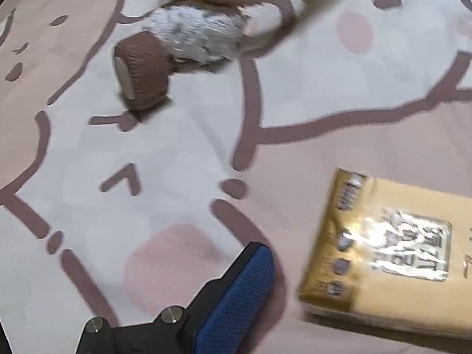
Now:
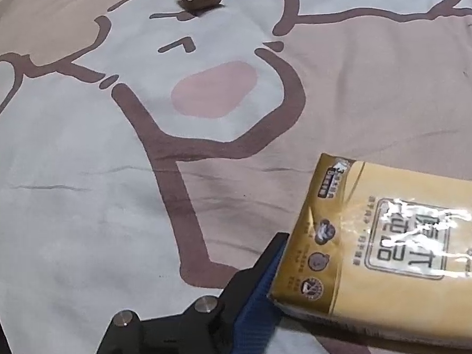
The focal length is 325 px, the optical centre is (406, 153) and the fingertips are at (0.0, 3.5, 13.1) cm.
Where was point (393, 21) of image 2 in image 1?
[382, 126]
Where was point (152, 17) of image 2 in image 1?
[91, 122]
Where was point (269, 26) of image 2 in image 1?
[226, 150]
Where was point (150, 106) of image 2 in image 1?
[105, 291]
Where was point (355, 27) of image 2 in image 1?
[335, 151]
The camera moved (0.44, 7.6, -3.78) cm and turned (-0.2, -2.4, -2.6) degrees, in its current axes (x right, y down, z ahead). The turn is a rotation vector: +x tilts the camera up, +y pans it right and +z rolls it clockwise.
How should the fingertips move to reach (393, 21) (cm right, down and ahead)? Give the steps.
In image 1: (382, 126)
Lens distortion: too large to triangulate
Depth by eye ≈ 21.2 cm
Right of the camera ≈ -0.9 cm
Down from the camera ≈ -9.2 cm
From the fingertips = (right, down, depth) - fingertips = (-0.9, -9.2, 21.2) - (0.0, 3.5, 13.1) = (-0.9, -12.7, 8.1) cm
Between the fingers? no
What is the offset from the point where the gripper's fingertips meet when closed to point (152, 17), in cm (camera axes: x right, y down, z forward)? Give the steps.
In image 1: (91, 122)
Lens distortion: too large to triangulate
Depth by eye ≈ 17.6 cm
Right of the camera ≈ -19.6 cm
Down from the camera ≈ -10.5 cm
From the fingertips = (right, down, depth) - fingertips = (-19.6, -10.5, 17.6) - (0.0, 3.5, 13.1) = (-19.6, -14.0, 4.5) cm
Between the fingers? no
